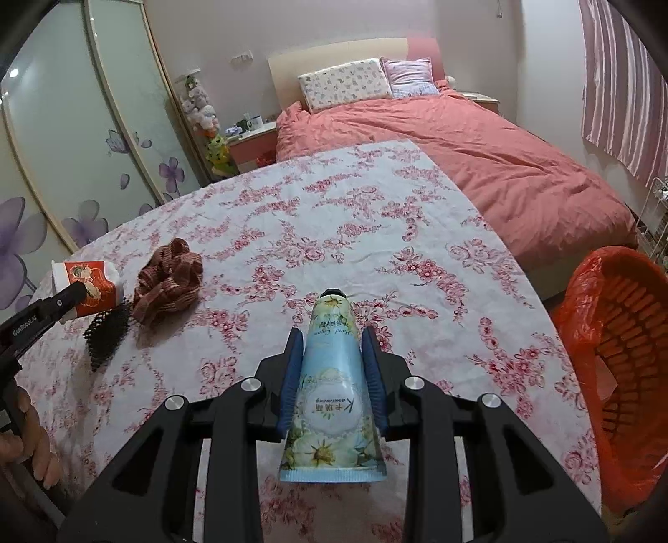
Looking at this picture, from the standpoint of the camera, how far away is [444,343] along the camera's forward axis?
0.486 ft

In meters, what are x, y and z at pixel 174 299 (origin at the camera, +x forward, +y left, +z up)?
(0.185, 0.134, -0.023)

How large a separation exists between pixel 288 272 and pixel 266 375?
13.9cm

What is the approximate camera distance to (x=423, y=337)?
154mm

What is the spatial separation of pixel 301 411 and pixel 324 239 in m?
0.172

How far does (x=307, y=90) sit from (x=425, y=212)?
1.903 metres

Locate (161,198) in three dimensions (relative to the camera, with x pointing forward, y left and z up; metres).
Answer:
(1.415, 1.174, 0.493)

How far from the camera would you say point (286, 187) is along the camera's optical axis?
1.057ft

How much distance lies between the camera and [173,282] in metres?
0.188

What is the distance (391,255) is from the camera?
20.8cm

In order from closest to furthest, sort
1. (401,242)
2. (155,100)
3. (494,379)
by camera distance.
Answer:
1. (494,379)
2. (401,242)
3. (155,100)

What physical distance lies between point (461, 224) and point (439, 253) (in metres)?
0.047

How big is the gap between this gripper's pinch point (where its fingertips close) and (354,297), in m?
0.061

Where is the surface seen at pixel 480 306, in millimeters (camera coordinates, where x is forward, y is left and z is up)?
(159, -100, -24)

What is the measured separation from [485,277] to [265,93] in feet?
7.523

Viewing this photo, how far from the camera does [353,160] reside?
13.54 inches

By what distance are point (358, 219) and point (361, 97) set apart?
1881 millimetres

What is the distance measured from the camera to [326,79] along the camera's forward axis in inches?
61.89

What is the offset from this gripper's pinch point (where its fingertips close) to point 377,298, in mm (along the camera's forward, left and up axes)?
(53, -28, 17)

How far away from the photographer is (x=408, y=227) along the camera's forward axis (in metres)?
0.227

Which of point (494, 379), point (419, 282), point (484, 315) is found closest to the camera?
point (494, 379)

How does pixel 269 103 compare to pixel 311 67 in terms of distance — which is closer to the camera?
pixel 311 67

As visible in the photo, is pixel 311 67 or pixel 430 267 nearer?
pixel 430 267

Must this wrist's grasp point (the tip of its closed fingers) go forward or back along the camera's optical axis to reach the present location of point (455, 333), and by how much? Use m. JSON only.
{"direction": "forward", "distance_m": 0.022}

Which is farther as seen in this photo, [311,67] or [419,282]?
[311,67]

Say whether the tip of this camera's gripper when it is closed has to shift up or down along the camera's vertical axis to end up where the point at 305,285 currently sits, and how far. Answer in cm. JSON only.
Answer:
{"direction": "up", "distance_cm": 2.6}

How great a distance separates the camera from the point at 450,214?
23.0 cm
